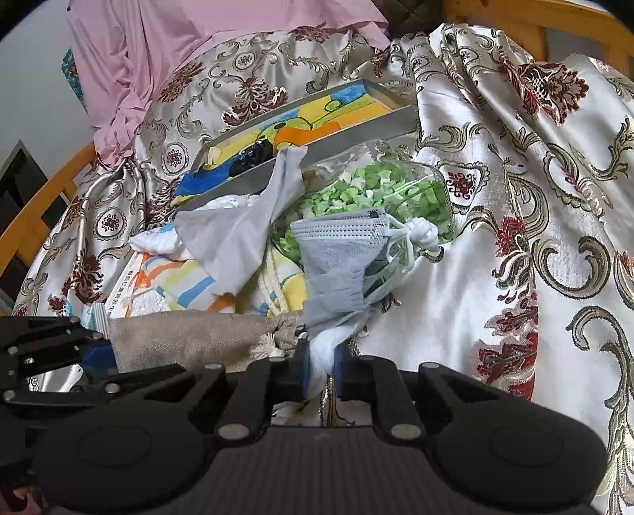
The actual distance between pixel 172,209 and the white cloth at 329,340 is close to 0.392 m.
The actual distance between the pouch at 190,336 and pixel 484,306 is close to 0.188 m.
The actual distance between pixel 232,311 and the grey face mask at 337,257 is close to 0.110 m.
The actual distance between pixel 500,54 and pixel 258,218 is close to 0.393 m.
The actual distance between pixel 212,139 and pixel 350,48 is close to 0.375 m.
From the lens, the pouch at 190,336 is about 0.162 m away.
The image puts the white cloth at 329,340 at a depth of 0.135 m.
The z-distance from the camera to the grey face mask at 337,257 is 0.155 m.
